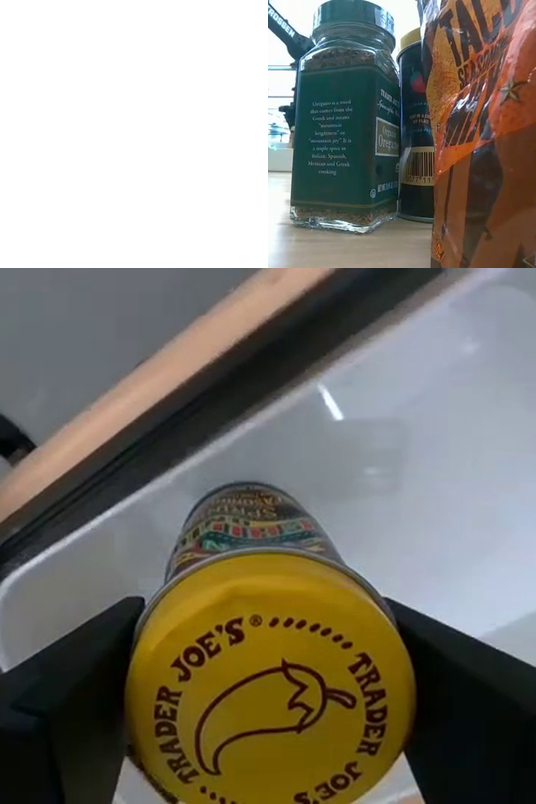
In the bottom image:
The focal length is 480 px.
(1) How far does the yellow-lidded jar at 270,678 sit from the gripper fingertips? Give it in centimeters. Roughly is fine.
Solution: About 3 cm.
